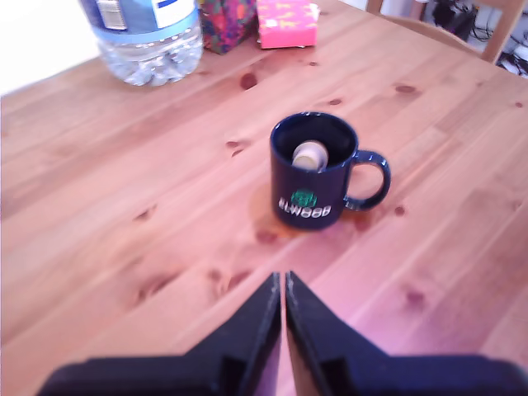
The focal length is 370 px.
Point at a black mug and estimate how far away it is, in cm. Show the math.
Position in the image: (310, 200)
Opposite edges: (272, 171), (389, 169)
Size in pixels = sqrt((389 - 272)^2 + (171 - 169)^2) = 117 px
Actual size ≈ 11.1 cm
Distance from the camera = focal length * actual size / size in pixels = 370 * 11.1 / 117 = 35.1 cm
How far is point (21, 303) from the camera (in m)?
0.349
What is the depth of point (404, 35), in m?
0.645
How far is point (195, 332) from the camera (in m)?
0.330
